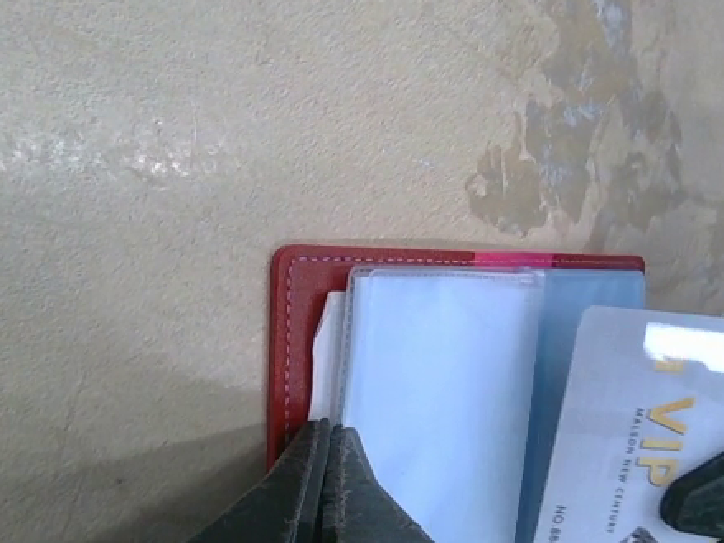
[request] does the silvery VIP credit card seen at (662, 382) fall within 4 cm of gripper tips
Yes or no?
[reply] No
